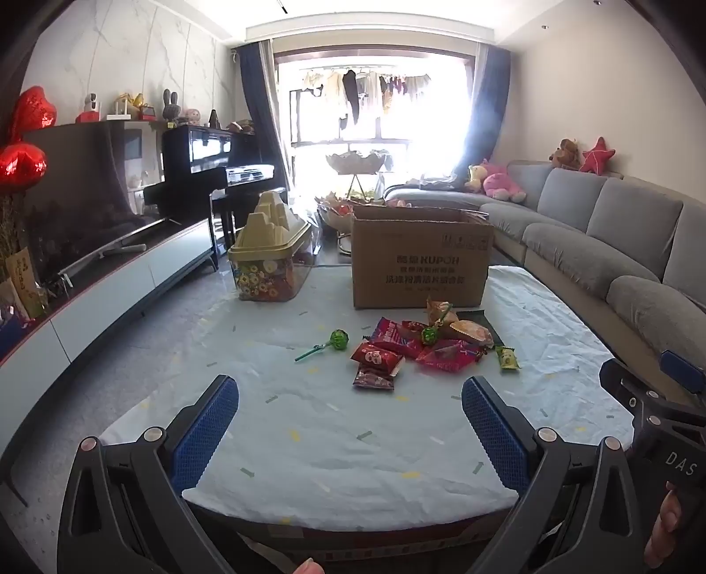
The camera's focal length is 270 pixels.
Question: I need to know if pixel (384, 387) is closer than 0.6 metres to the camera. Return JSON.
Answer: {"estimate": true}

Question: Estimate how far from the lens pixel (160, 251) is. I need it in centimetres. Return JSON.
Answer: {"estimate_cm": 116.2}

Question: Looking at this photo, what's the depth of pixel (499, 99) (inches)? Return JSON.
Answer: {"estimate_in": 80.8}

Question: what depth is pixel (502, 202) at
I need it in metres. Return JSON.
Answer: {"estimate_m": 1.900}

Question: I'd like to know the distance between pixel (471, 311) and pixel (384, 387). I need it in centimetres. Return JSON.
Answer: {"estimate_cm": 24.5}

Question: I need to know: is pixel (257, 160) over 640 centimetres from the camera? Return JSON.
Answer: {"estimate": false}

